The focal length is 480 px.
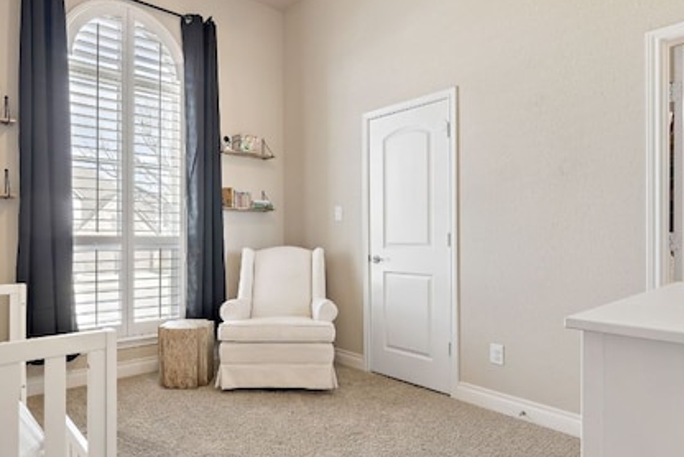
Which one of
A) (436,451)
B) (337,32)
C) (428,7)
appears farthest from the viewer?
(337,32)

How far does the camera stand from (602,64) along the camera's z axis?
2527 mm

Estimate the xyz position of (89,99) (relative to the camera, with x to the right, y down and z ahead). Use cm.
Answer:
(-172, -88, 312)

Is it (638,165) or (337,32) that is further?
(337,32)

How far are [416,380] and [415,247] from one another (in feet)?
2.93

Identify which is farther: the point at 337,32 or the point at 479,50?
the point at 337,32

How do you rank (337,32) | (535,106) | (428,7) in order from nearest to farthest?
1. (535,106)
2. (428,7)
3. (337,32)

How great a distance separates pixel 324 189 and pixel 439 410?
192cm

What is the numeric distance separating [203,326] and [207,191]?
1.04 metres

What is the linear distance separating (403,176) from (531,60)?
3.42ft

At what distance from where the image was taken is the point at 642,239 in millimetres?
2397

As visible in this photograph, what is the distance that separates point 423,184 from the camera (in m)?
3.30

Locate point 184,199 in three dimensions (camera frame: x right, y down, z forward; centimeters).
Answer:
(-122, -22, 361)

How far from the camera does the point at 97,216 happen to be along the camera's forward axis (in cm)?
315

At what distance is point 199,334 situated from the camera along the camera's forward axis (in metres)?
3.11

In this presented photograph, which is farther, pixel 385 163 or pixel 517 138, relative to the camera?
pixel 385 163

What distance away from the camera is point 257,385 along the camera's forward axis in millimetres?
3004

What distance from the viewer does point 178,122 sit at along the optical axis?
3.61 meters

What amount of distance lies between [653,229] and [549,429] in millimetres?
1117

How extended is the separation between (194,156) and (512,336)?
2.48 metres

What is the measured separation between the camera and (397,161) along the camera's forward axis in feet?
11.3

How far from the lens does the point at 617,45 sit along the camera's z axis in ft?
8.14

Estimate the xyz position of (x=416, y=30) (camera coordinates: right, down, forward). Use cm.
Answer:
(48, -132, 332)
